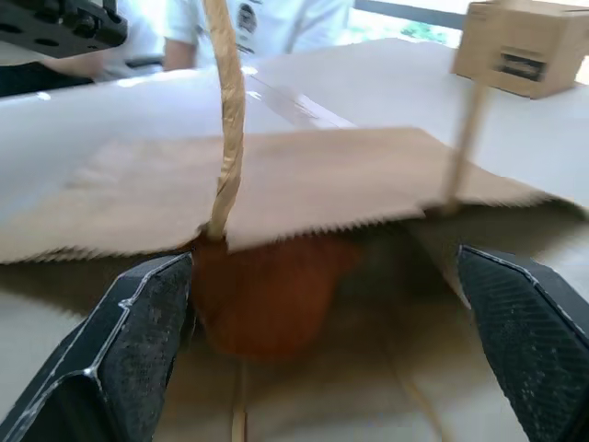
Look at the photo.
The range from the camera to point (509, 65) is 47.1 centimetres.
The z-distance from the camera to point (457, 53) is 52.5 centimetres.
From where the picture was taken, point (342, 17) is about 79.2 centimetres away.
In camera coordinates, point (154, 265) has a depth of 8.3 centimetres.
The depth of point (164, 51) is 85.5 centimetres.
